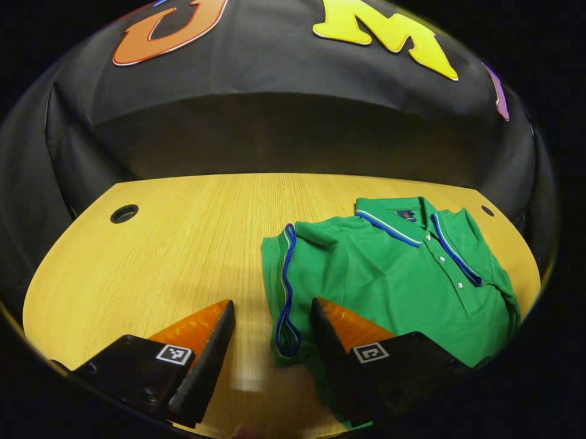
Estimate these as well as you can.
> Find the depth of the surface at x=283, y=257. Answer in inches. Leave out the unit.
7.4
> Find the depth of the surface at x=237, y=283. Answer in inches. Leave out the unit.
6.5
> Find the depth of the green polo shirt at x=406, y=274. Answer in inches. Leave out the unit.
7.0
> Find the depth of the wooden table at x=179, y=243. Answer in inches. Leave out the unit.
7.8
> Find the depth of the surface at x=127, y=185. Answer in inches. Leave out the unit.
11.9
